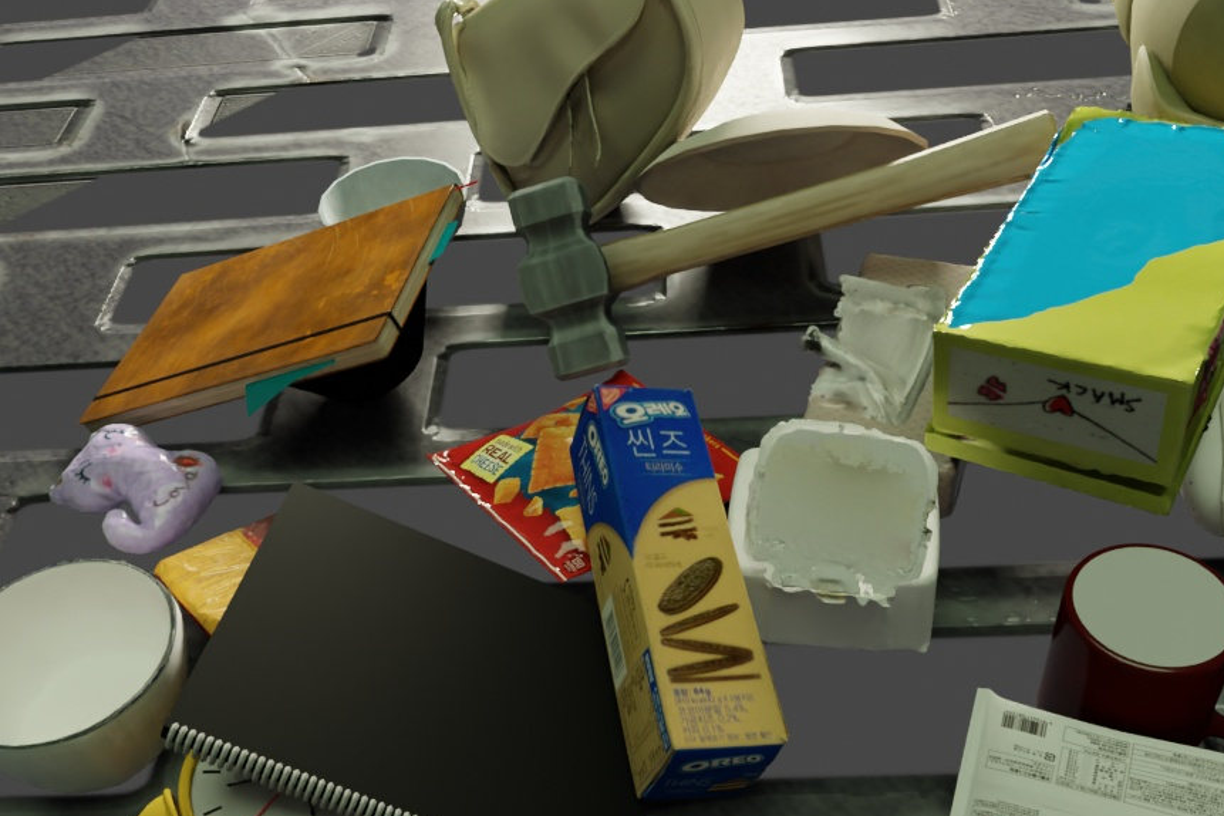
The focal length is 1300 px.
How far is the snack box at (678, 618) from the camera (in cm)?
63.3
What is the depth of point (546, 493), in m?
0.716
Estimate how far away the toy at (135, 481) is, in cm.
76.3
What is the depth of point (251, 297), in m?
0.808
